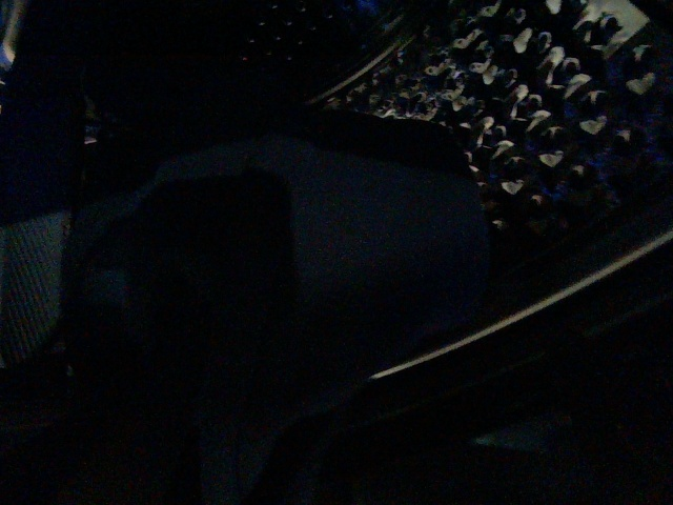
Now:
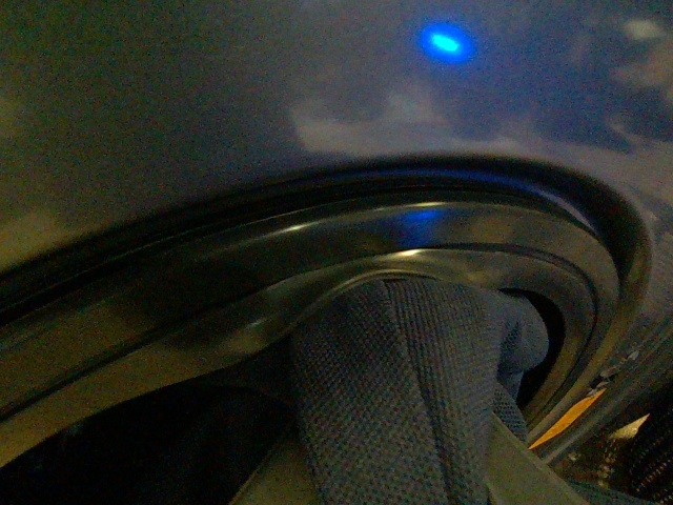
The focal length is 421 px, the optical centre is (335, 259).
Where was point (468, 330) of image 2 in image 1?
moved
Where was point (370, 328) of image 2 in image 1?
moved
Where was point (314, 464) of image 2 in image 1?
on the gripper
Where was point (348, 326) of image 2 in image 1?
moved
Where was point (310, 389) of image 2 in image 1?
moved
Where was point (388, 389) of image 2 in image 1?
moved
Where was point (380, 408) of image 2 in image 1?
moved
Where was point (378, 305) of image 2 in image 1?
moved
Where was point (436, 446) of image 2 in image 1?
on the gripper
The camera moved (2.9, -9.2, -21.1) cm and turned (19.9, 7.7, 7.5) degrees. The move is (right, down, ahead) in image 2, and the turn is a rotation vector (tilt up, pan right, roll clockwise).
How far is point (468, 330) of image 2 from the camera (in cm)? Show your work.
In image 1: it moved, so can't triangulate
Estimated depth ≈ 6.2 cm
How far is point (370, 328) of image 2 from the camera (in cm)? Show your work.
In image 1: it moved, so can't triangulate
Estimated depth ≈ 6.5 cm
